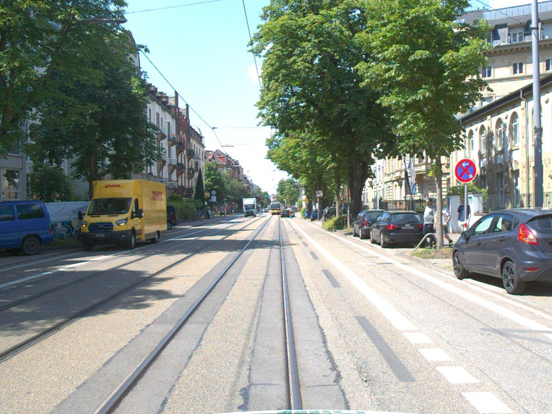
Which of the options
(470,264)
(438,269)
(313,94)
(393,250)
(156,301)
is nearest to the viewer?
(156,301)

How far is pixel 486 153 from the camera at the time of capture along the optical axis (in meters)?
39.6

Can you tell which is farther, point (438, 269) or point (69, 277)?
point (438, 269)

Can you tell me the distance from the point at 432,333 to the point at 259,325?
86.3 inches

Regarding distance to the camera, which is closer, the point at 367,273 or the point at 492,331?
the point at 492,331

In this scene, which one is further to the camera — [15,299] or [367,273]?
[367,273]

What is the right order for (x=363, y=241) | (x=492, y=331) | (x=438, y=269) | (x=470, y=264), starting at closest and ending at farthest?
(x=492, y=331) < (x=470, y=264) < (x=438, y=269) < (x=363, y=241)

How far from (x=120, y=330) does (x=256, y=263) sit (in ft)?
27.4

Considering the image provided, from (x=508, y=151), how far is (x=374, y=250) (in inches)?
790

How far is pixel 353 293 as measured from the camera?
388 inches

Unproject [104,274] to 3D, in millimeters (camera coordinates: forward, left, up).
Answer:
(13429, 4099, -1543)

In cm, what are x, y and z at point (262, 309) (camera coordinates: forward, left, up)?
(846, 21, -149)

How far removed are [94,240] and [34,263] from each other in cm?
457

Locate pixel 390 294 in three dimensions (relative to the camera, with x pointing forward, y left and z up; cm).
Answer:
(976, -201, -147)

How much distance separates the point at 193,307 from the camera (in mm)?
8888

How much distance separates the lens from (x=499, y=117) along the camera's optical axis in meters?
37.4

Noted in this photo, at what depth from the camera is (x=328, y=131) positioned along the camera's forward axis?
36.8 m

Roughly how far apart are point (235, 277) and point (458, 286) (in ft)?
15.4

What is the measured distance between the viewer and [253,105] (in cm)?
3838

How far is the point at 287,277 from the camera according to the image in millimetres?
12358

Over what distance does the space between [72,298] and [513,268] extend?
7797mm

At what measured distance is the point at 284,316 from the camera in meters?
8.00

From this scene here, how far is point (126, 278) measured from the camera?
12680 millimetres
